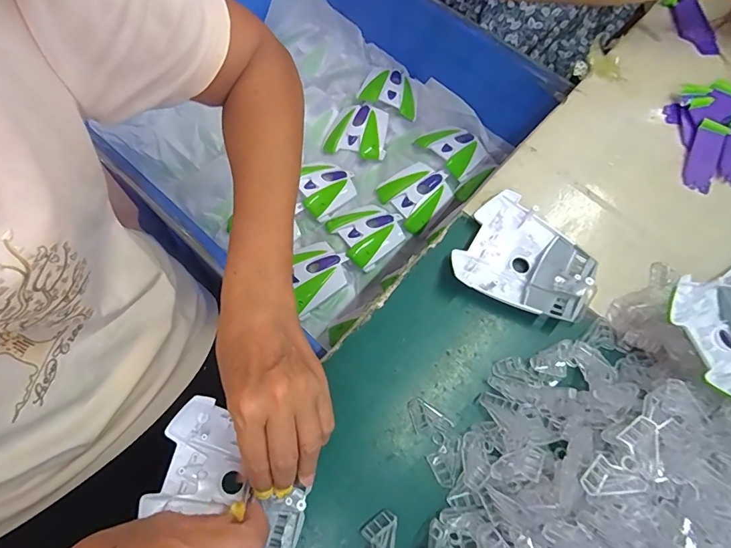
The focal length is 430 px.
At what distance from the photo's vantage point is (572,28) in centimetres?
70.6

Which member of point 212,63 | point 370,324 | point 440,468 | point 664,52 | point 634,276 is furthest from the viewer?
point 664,52

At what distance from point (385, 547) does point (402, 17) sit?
2.236 feet

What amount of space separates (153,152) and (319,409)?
0.493 m

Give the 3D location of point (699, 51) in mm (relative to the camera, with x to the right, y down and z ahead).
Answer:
(381, -257, 535)

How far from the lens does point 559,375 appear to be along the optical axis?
0.365 meters

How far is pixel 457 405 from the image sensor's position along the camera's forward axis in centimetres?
35.7

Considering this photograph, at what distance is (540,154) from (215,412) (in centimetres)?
39.5

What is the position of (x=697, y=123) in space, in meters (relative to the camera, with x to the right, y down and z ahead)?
(0.343, -0.157, 0.484)

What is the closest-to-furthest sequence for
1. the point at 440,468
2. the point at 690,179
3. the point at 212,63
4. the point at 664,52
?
the point at 212,63 → the point at 440,468 → the point at 690,179 → the point at 664,52

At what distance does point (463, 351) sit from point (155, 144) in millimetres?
514

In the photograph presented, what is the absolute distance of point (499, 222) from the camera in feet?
1.351

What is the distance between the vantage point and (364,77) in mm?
707

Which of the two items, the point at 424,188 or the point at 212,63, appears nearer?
the point at 212,63

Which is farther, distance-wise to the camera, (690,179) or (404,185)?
(404,185)

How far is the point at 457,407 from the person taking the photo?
1.168 ft

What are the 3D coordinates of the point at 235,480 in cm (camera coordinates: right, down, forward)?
(-9.7, 15.3, 30.7)

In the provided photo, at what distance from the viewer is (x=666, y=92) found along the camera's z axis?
1.645 ft

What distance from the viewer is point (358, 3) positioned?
2.259ft

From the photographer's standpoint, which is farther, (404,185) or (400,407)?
(404,185)

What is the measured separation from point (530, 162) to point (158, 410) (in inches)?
18.31

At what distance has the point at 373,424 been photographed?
1.134 ft

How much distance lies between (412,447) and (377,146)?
449 mm
